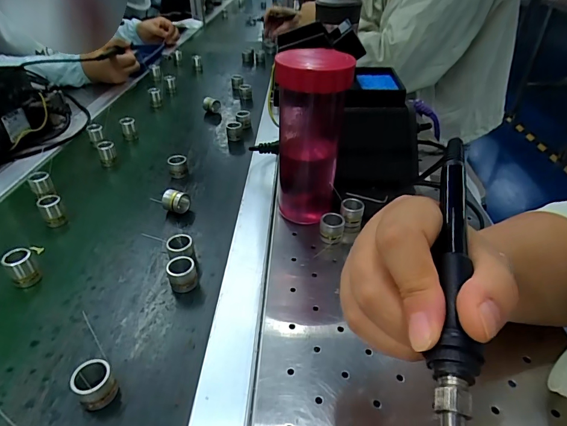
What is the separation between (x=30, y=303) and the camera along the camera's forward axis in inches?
13.03

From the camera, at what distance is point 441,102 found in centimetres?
83.1

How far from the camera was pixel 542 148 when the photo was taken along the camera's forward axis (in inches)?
91.72

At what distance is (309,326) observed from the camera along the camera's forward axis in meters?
0.301

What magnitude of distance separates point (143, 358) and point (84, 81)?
32.20 inches

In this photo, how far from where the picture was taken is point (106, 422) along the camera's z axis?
248 mm

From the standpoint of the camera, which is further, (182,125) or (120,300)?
(182,125)

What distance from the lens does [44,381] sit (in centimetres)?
26.8

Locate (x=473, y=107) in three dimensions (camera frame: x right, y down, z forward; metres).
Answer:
(0.437, -0.244, 0.859)

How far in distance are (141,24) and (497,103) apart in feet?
4.082

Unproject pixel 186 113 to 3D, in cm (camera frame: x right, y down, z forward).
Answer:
(-19.5, -19.9, 74.1)

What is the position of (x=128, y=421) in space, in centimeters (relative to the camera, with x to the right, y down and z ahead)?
(-10.5, 14.1, 24.9)

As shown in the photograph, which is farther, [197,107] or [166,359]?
[197,107]

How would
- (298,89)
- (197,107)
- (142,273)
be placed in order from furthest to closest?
(197,107) > (142,273) > (298,89)

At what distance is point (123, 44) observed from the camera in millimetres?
877

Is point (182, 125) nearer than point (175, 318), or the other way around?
point (175, 318)

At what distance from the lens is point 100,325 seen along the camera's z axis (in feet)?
1.007

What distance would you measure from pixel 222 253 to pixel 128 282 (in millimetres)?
92

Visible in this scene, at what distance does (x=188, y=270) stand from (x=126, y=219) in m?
0.153

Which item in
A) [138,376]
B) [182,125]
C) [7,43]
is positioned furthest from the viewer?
[7,43]

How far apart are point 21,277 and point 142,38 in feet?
4.557

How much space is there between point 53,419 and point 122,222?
219mm

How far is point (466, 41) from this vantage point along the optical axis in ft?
2.407
